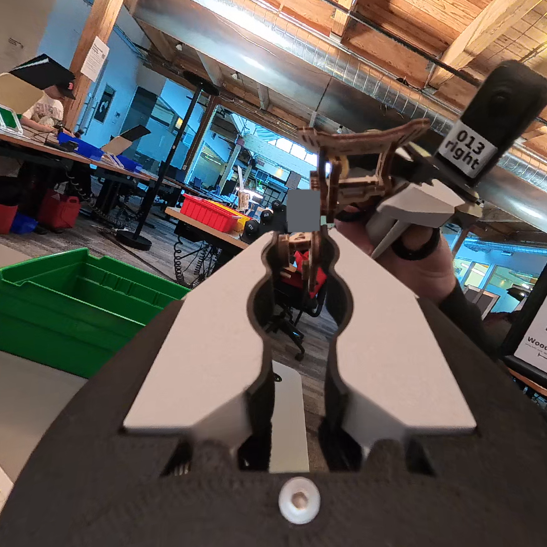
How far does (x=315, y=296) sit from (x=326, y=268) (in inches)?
94.74

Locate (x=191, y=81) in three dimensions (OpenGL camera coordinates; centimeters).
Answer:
(-83.1, 200.8, -356.3)

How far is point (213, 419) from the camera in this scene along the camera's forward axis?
0.066m

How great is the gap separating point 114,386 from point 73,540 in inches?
1.14

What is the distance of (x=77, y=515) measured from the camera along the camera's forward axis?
0.055m

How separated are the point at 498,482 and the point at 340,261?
7.0 cm

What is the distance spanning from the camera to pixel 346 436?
1.268ft

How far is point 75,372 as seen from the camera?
0.457 m

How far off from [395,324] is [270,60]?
4749mm

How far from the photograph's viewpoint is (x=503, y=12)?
7.652ft

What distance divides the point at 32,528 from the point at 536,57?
4.431 metres

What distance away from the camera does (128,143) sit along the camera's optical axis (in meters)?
3.525

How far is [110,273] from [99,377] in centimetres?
60.3

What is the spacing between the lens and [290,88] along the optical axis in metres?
4.118

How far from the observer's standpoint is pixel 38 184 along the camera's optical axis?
3108mm

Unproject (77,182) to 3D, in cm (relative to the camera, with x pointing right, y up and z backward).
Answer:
(-183.7, 87.3, -337.1)

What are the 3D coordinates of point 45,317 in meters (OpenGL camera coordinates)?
(-0.270, -0.052, -0.433)

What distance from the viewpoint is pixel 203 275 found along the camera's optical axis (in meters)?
3.444
